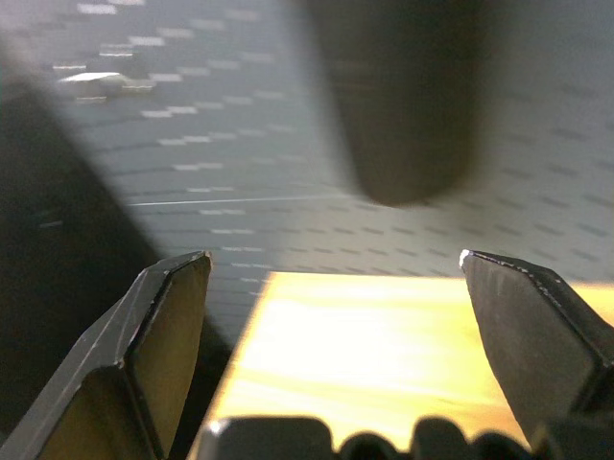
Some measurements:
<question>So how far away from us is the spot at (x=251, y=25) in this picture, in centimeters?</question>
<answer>24.5cm</answer>
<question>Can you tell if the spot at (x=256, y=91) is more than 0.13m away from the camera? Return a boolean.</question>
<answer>true</answer>
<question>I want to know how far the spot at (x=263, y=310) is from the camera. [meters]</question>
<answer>0.405m</answer>
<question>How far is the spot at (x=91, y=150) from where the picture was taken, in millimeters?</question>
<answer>390mm</answer>
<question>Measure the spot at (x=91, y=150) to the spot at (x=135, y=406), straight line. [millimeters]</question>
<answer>398mm</answer>
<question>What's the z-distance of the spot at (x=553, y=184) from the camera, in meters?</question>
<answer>0.264m</answer>
